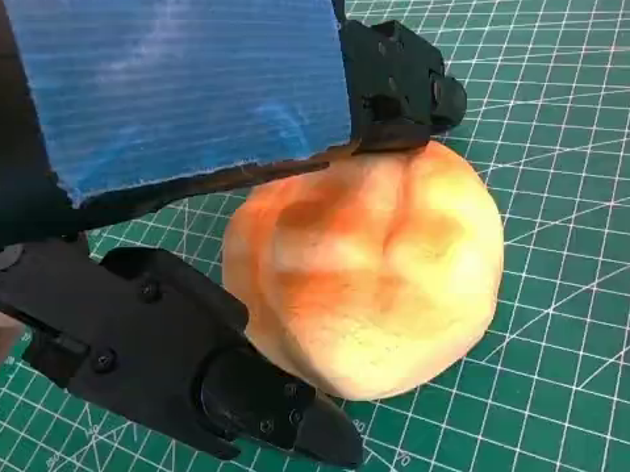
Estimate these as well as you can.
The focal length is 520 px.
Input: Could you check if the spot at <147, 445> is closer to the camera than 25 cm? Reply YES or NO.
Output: YES.
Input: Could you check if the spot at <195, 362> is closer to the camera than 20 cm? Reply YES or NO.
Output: YES.
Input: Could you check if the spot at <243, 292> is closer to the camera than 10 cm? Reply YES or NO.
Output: NO.
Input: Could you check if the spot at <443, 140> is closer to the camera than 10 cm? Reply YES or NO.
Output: NO.
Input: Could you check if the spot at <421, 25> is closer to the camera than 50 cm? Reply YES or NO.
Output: YES.
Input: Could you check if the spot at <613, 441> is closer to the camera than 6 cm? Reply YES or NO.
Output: NO.
